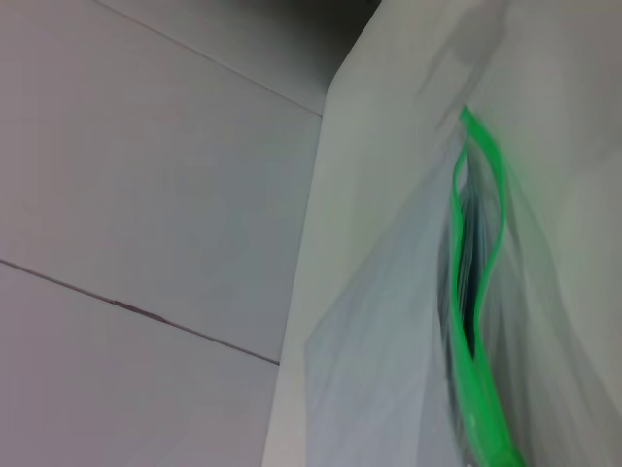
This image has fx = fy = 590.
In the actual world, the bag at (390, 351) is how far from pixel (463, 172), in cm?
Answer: 11.7
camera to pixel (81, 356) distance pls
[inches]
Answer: 19.2
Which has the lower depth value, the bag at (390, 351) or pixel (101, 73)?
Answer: bag at (390, 351)
